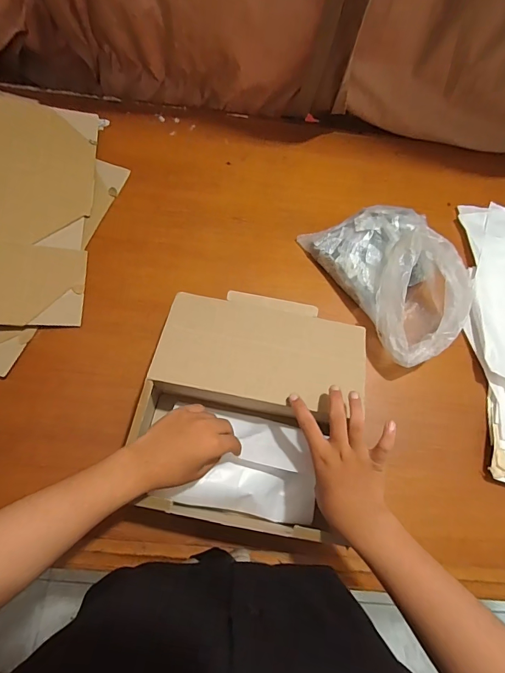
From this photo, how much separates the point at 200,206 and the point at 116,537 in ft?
1.714

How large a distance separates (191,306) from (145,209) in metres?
0.255

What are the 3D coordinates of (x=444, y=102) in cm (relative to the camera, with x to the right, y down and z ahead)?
(34.5, -41.9, 68.0)

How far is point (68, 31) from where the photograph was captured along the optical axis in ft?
2.248

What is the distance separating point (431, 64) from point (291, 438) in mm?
652

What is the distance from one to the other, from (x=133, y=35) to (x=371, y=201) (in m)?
0.501

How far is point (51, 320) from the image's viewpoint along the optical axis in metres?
0.567

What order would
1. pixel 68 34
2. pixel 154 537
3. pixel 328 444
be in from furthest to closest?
pixel 68 34 → pixel 154 537 → pixel 328 444

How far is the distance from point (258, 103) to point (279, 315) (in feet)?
1.534

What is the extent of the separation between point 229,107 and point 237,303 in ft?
1.557

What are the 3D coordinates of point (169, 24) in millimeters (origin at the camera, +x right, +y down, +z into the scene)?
(-129, -488, 592)

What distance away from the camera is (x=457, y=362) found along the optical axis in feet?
1.973

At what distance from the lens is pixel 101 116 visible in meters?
0.706

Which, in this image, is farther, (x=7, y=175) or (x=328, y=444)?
(x=7, y=175)

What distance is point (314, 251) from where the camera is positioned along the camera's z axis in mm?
628

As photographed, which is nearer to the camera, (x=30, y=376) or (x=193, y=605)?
(x=193, y=605)

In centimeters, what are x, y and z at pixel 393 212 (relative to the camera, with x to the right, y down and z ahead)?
(22.2, -19.5, 59.5)

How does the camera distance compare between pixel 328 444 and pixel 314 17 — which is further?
pixel 314 17

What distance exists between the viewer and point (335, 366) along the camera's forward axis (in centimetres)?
50.7

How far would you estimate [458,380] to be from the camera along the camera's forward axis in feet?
1.940

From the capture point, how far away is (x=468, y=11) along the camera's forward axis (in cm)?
55.2

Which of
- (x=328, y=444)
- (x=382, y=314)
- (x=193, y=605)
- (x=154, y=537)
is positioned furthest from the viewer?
(x=382, y=314)

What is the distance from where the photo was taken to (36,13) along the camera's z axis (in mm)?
700
